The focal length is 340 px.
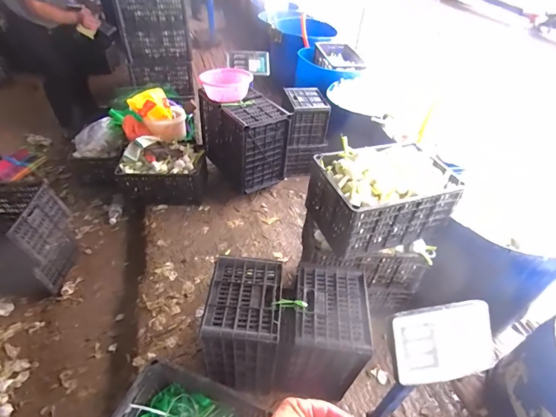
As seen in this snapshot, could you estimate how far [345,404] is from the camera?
4.185 feet

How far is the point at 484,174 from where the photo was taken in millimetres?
1561

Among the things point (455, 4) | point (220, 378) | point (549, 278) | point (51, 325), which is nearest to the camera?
point (220, 378)

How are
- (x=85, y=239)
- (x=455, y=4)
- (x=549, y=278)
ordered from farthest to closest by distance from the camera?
(x=455, y=4), (x=85, y=239), (x=549, y=278)

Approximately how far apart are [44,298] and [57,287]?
0.067 metres

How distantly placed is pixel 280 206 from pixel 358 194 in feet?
3.190

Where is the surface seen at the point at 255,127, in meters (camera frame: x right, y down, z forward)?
(-0.114, -0.402, 1.677)

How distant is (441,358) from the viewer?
29.05 inches

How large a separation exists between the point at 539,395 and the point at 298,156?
1573mm

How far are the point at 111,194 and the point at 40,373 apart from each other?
1.072 metres

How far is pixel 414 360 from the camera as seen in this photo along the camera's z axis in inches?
28.80

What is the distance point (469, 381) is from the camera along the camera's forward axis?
1.354m

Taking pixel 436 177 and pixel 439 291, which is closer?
pixel 436 177

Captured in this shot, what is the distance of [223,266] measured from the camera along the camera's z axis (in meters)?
1.111

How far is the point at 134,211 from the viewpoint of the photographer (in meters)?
1.935

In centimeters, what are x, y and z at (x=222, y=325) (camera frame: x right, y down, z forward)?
(-16.2, 34.3, 98.2)

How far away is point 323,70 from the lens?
103.50 inches

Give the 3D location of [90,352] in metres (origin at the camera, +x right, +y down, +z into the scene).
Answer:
(-0.774, 0.592, 1.383)

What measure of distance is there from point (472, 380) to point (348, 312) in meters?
0.745

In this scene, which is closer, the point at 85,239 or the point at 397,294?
the point at 397,294

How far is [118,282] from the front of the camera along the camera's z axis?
164.2 centimetres

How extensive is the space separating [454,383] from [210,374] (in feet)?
3.268

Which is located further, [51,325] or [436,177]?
[51,325]
